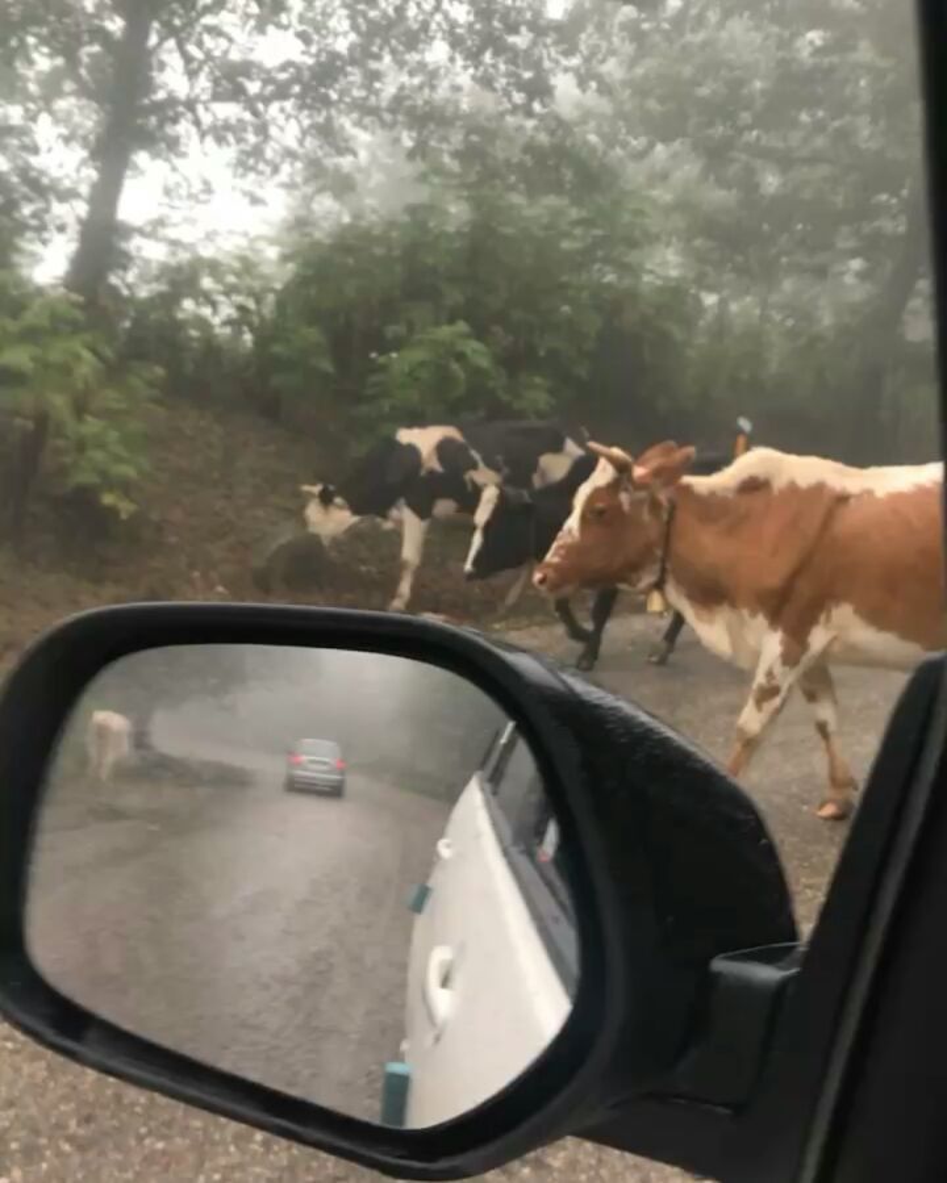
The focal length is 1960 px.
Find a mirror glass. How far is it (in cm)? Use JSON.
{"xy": [307, 874], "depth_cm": 69.7}
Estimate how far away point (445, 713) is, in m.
0.62
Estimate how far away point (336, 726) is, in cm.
66.1
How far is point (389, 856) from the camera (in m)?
0.64
